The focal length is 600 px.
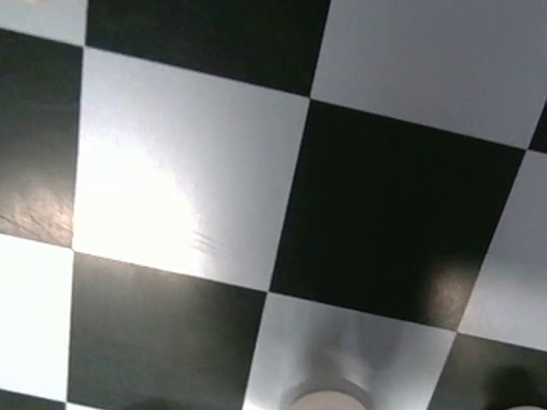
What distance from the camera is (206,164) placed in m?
0.089

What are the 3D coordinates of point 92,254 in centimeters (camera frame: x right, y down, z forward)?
(-2.9, 0.8, 9.7)

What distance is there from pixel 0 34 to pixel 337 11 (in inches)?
1.82

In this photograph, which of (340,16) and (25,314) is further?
(25,314)

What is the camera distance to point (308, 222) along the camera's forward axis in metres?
0.091

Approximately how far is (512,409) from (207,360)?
5.4cm

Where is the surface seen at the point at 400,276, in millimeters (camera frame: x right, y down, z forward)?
(20, 11, 93)

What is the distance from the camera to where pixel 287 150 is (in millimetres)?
87

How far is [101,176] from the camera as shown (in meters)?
0.092

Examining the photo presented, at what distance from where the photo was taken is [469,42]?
0.261 ft

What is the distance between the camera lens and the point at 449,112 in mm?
83

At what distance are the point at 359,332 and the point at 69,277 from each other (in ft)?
0.158

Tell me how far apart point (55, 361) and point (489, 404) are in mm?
76

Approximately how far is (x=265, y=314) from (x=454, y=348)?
3.2 centimetres

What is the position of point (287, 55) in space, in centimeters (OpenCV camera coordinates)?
(0.2, -2.0, 8.3)

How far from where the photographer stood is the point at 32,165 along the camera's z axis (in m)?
0.093

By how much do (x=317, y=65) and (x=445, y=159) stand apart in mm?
23

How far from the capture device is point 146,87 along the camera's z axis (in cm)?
8.6

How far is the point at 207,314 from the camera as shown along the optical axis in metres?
0.099
